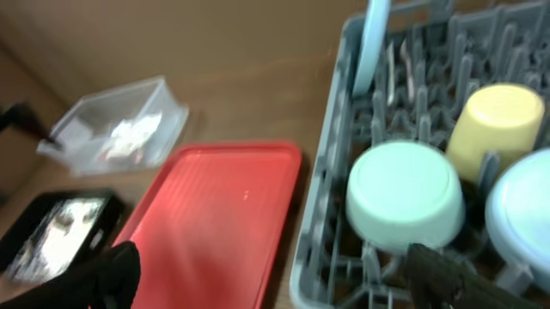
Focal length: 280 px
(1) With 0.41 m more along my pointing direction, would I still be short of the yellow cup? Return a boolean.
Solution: false
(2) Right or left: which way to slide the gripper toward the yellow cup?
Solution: right
